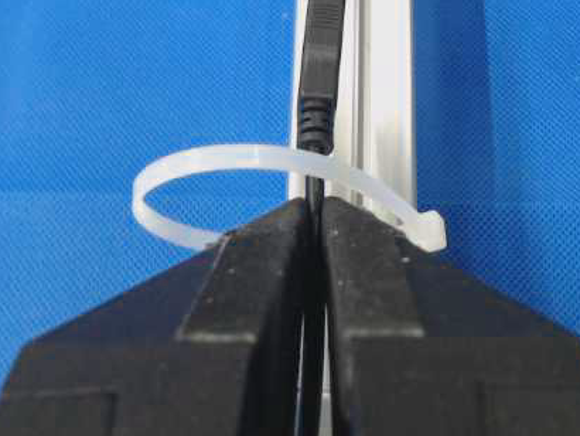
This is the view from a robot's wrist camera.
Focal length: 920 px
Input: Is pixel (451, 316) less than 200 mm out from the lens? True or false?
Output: true
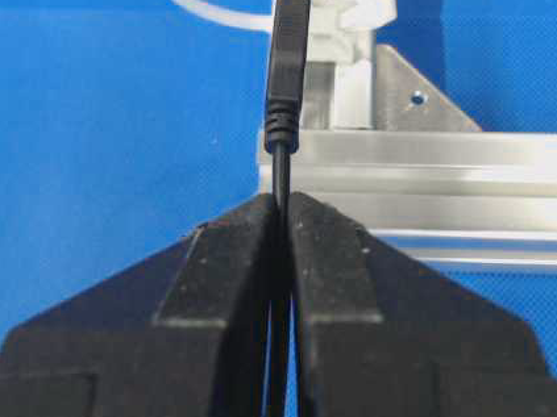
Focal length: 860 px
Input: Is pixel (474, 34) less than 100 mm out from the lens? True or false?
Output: false
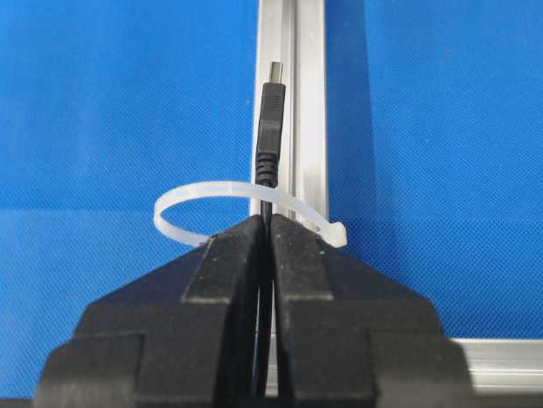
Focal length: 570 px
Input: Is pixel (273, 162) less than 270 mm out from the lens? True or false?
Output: true
